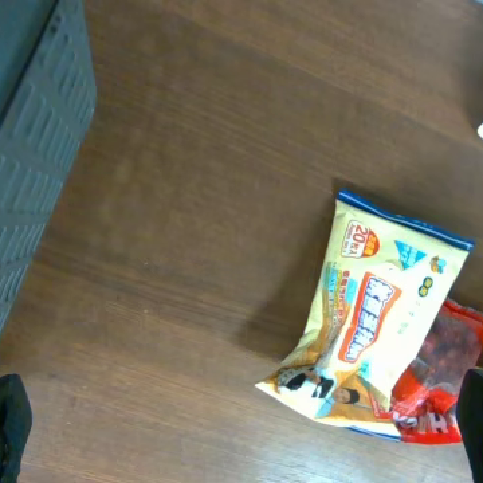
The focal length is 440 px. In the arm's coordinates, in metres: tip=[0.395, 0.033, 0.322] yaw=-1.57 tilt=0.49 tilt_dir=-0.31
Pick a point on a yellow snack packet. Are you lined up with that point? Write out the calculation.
Yellow snack packet: pixel (393, 262)
Where the gripper would land: (192, 280)
Gap right in the picture ≈ 0.190 m
Gap up in the picture ≈ 0.019 m
Picture right, in the arm's axes = (cos(yaw), sin(yaw)) = (cos(-1.57), sin(-1.57)) = (0.001, -1.000)
Picture up, in the arm's axes = (-sin(yaw), cos(yaw)) = (1.000, 0.001)
Move = gap right * picture right + gap up * picture up = 0.190 * (0.001, -1.000) + 0.019 * (1.000, 0.001) = (0.019, -0.190) m
Target = tip + move = (0.395, 0.033) + (0.019, -0.190) = (0.414, -0.157) m
Distance to move = sqrt(0.019^2 + (-0.190)^2) = 0.191 m
Lined up (within 0.02 m)? 0.191 >= 0.02, so no
